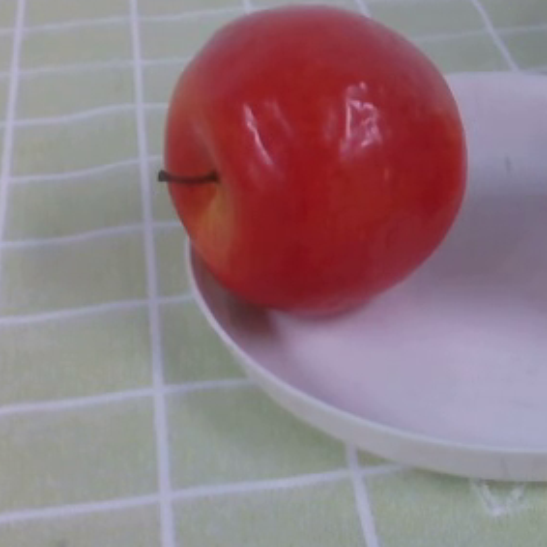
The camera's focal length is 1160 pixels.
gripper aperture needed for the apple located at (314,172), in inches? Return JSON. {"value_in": 3.1}
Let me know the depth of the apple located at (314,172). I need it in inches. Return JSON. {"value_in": 11.1}
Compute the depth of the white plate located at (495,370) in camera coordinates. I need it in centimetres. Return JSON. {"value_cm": 31.8}
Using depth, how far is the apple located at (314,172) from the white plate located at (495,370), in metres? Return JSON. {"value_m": 0.077}
